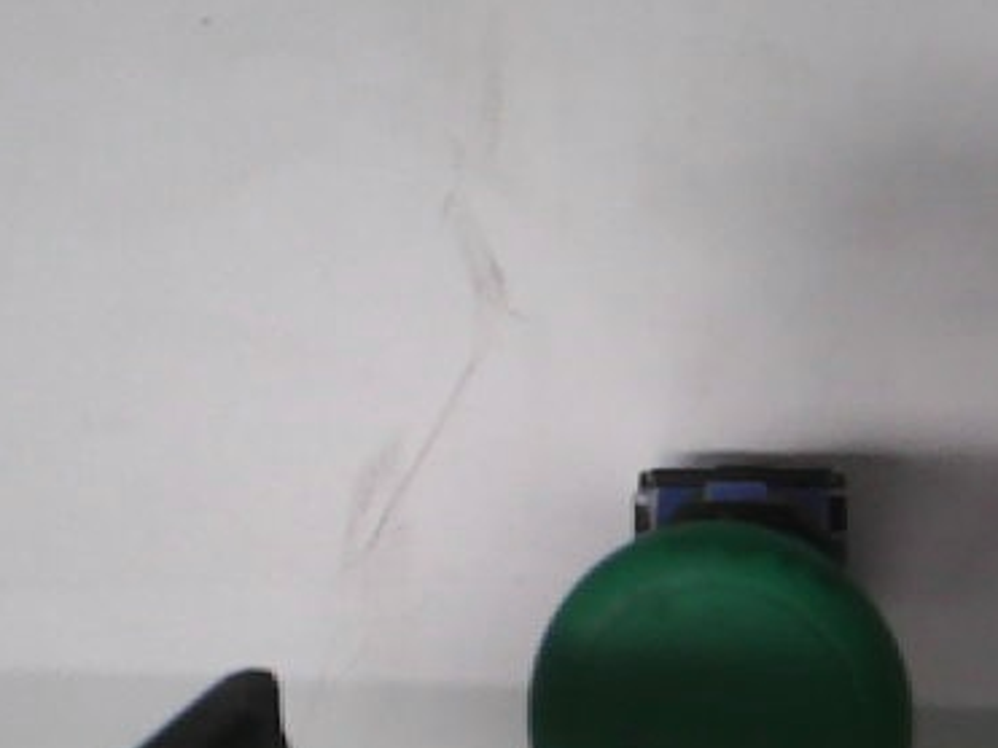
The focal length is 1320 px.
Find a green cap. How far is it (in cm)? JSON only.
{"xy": [724, 708], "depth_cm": 13.2}
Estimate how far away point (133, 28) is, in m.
0.21
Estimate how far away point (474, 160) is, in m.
0.21
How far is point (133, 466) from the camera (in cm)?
21.6
